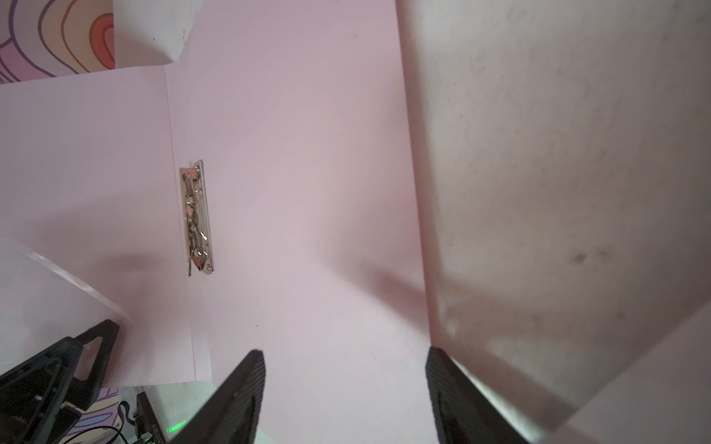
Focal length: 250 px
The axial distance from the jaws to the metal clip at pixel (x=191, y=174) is 0.177 m.
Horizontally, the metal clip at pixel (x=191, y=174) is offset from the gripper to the left.
